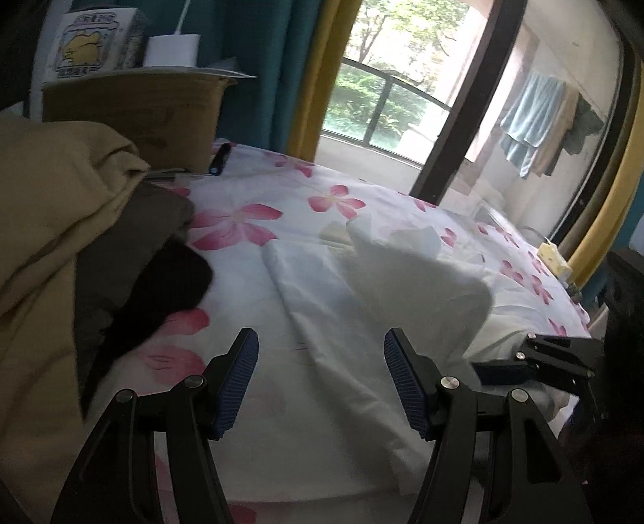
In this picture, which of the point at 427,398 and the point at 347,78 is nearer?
the point at 427,398

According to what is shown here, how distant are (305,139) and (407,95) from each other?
177.7 centimetres

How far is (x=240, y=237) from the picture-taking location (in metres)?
0.228

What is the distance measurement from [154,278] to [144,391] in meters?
0.070

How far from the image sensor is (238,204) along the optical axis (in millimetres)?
266

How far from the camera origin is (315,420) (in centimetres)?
12.9

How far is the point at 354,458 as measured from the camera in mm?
115

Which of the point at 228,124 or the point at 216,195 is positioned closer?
the point at 216,195

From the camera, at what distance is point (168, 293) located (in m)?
0.144

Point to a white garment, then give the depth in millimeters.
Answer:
[365,317], 199 millimeters

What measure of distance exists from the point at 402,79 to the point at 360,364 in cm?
208.0

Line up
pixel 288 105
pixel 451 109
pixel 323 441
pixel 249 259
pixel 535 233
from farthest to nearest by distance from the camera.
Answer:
pixel 535 233
pixel 451 109
pixel 288 105
pixel 249 259
pixel 323 441

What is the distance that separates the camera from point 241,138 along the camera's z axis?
387 millimetres

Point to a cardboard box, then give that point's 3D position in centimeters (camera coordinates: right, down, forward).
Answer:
(133, 115), at (-21.1, -16.6, 19.2)

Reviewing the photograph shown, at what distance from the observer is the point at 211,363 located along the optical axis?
3.44 inches

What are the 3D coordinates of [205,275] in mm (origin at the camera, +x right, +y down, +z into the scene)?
(-87, 10, 176)

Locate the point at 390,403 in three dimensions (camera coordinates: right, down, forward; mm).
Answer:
(46, 95, 149)

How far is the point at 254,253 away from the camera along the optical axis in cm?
21.8

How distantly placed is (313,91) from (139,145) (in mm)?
255
